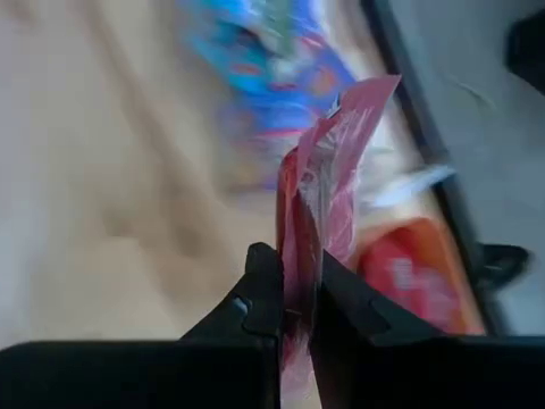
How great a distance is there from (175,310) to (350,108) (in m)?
0.205

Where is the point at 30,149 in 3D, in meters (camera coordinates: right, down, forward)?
(-0.147, -0.033, 0.219)

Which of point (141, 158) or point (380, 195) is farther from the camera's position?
point (380, 195)

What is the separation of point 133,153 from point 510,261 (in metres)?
0.374

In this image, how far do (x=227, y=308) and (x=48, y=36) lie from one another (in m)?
0.244

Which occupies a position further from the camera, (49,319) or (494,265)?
(494,265)

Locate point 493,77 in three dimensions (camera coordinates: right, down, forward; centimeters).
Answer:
(113.8, -65.3, 191.0)

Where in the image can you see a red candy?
[325, 193]

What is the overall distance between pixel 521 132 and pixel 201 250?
2.244 metres

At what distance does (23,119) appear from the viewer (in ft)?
0.716

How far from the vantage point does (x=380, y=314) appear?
0.066 meters

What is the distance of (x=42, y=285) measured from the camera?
216mm

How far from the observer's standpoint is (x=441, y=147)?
0.363 metres

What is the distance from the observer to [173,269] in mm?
252

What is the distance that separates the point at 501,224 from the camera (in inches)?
72.07

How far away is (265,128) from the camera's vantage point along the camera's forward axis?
0.265m

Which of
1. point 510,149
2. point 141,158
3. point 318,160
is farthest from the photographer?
point 510,149

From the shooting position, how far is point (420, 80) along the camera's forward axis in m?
0.355
